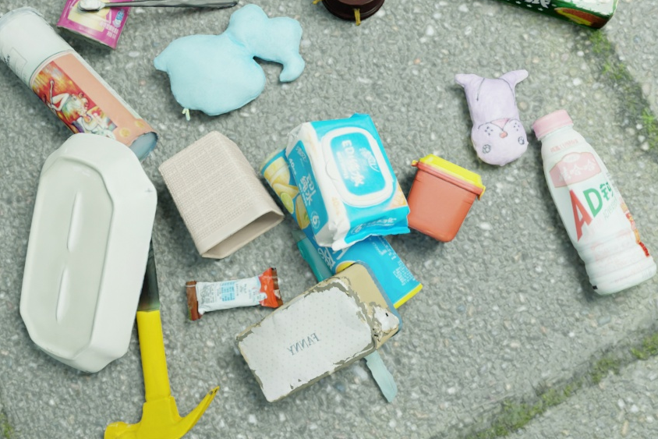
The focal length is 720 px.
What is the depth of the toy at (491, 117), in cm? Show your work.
Opposite edges: (502, 75), (502, 165)
Physical size across the view ≈ 10.0 cm
Size in the image = 165 - 75 = 90 px
Distance = focal length * physical size / size in the image = 720 * 10.0 / 90 = 80.0 cm
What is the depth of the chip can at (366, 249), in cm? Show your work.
Opposite edges: (261, 165), (414, 296)
Physical size across the view ≈ 21.9 cm
Size in the image = sqrt((414 - 261)^2 + (296 - 165)^2) = 201 px
Distance = focal length * physical size / size in the image = 720 * 21.9 / 201 = 78.4 cm
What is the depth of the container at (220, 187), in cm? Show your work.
Opposite edges: (186, 147), (247, 243)
Physical size across the view ≈ 12.5 cm
Size in the image = sqrt((247 - 186)^2 + (243 - 147)^2) = 114 px
Distance = focal length * physical size / size in the image = 720 * 12.5 / 114 = 78.9 cm
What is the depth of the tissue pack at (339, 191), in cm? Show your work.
Opposite edges: (309, 121), (349, 246)
Physical size across the view ≈ 13.4 cm
Size in the image = sqrt((349 - 309)^2 + (246 - 121)^2) = 131 px
Distance = focal length * physical size / size in the image = 720 * 13.4 / 131 = 73.6 cm
